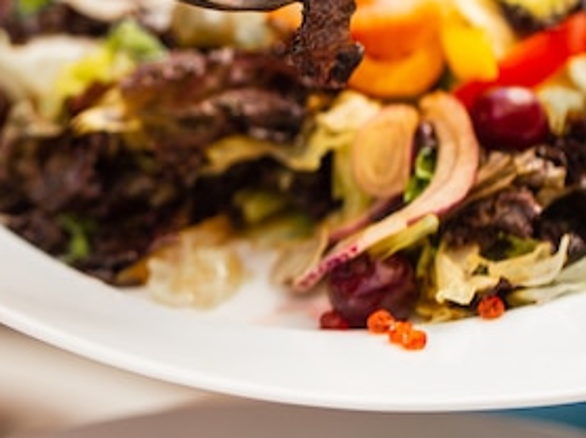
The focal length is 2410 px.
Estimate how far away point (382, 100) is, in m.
0.731
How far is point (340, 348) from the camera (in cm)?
64.7
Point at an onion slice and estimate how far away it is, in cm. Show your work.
Location: (428, 198)
Endpoints: (304, 291), (471, 123)
Size in the image = sqrt((471 - 304)^2 + (291 - 123)^2) = 237 px
Real size ≈ 6.8 cm
Distance = focal length * real size / size in the image = 2410 * 6.8 / 237 = 69.1 cm
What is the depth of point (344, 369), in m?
0.633
